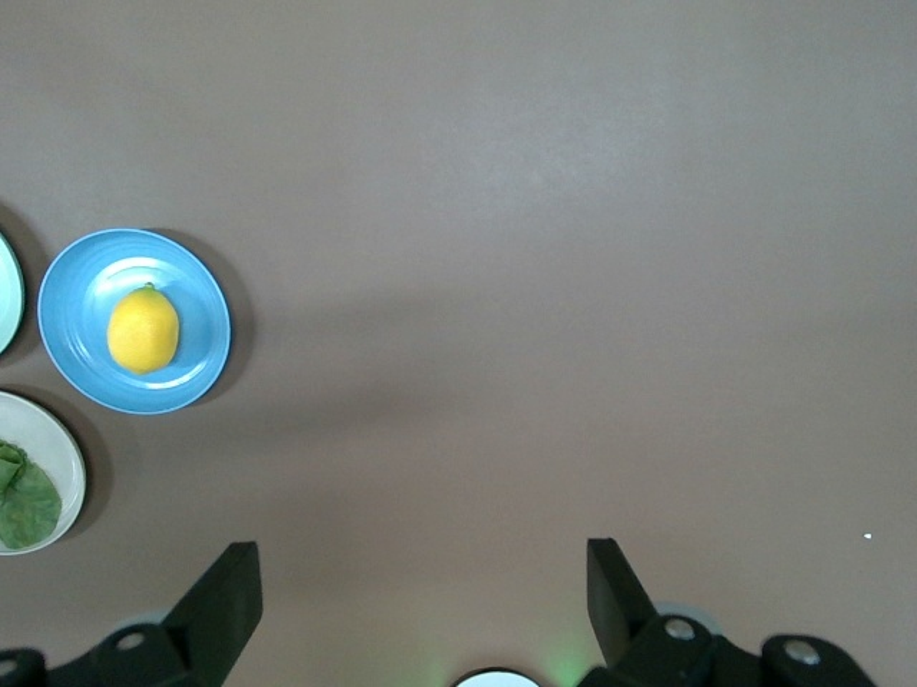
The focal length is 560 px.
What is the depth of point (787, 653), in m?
0.095
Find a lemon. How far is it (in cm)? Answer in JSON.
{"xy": [145, 329], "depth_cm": 53.9}
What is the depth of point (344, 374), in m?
0.614
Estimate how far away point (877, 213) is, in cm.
57.8
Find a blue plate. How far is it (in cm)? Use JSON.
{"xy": [72, 286], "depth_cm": 57.6}
